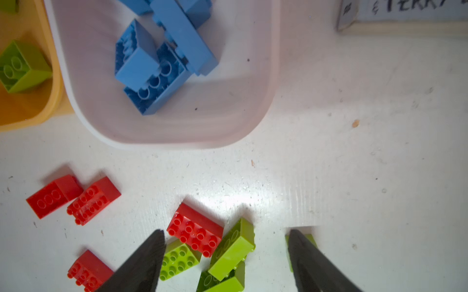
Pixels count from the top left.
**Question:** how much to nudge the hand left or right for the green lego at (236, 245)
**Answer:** Right by 1.4 cm

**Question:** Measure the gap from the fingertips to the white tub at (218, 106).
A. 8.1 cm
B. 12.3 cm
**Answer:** B

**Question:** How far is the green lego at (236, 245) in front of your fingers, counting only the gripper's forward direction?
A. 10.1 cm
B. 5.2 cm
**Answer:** B

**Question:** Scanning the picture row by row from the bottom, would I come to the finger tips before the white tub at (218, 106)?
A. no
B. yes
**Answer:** B

